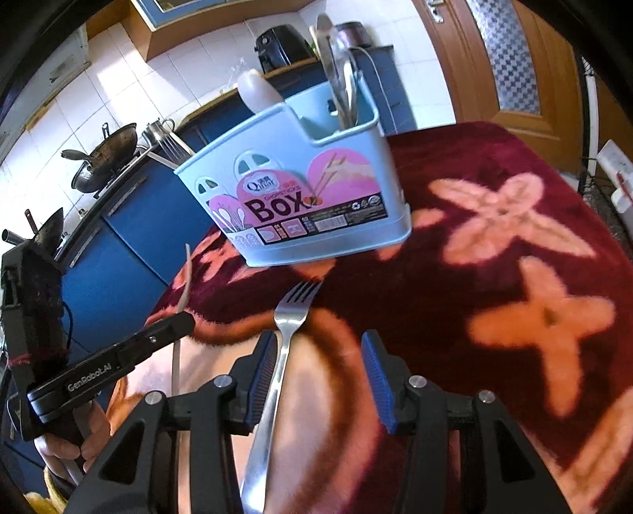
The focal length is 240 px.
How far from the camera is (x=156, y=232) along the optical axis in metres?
0.590

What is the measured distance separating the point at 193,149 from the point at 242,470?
754mm

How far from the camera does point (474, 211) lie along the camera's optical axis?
0.593 ft

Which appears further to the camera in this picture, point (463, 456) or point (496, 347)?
point (496, 347)

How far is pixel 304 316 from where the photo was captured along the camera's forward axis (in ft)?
0.538

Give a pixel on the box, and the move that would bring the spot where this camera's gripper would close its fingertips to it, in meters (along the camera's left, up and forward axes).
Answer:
(301,206), offset (0.014, 0.092, 0.061)

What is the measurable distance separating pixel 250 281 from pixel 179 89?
1231 mm

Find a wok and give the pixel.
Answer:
(107,158)

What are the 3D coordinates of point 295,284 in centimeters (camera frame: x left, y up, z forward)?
(1.9, -0.9, 21.5)

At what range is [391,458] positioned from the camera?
0.298 ft

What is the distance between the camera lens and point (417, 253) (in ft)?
0.591

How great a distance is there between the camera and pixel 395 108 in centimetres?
109.2

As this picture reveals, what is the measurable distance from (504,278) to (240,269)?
0.267 metres

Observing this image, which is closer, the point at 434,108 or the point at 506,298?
the point at 506,298

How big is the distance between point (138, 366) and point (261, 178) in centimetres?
27.2

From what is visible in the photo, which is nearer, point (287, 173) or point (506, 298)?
point (506, 298)

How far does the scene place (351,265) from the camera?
203 mm

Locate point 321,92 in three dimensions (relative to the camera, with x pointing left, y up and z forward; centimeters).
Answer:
(-0.4, 15.5, 16.4)

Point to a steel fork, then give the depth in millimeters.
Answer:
(291, 316), 166 millimeters

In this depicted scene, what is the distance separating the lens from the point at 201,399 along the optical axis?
0.220 ft
